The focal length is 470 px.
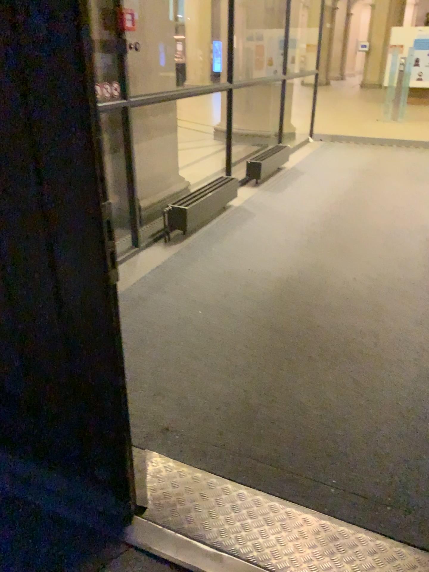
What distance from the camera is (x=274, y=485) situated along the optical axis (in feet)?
5.83

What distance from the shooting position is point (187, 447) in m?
1.95

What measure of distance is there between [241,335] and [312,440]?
2.81 feet

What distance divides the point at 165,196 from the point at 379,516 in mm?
3530

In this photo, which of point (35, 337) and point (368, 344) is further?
point (368, 344)

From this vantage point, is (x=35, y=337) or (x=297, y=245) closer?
(x=35, y=337)

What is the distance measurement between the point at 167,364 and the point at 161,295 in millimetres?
764

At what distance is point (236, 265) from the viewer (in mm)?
3586

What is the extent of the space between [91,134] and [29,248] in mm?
373

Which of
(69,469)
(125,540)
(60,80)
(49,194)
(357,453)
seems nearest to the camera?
(60,80)

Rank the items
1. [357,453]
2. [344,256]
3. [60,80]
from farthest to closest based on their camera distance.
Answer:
[344,256]
[357,453]
[60,80]

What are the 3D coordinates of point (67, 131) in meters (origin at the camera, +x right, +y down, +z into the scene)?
(-0.33, -0.33, 1.06)

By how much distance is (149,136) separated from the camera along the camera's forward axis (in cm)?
450

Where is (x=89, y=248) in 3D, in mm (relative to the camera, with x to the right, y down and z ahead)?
(-299, -76, 1142)

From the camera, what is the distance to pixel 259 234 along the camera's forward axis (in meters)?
4.18

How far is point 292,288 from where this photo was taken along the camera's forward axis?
3.25 m

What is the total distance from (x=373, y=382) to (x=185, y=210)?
95.2 inches

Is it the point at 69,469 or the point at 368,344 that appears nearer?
the point at 69,469

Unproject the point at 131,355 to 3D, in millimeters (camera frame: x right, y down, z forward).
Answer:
(-438, 405, 2543)

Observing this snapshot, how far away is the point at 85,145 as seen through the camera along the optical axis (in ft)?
3.47

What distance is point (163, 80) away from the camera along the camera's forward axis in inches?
173

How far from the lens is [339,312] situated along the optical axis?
116 inches

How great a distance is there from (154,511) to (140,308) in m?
1.51
